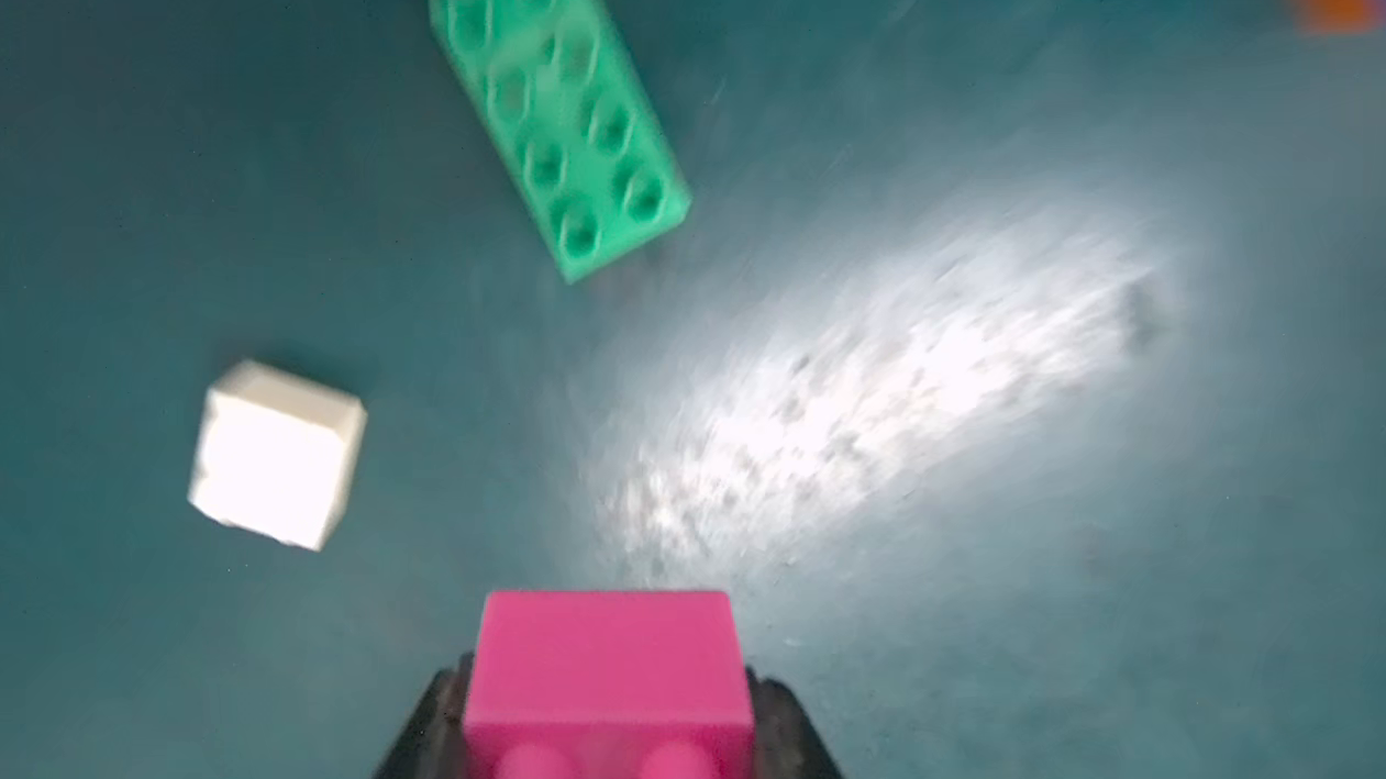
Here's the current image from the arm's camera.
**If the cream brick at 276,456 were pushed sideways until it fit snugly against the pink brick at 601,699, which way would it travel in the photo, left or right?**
right

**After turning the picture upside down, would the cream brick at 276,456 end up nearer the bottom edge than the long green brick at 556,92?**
no

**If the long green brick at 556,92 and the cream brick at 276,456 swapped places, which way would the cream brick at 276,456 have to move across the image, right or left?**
right

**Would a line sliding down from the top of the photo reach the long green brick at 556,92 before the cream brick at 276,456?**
yes

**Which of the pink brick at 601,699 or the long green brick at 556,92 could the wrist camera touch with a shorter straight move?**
the pink brick

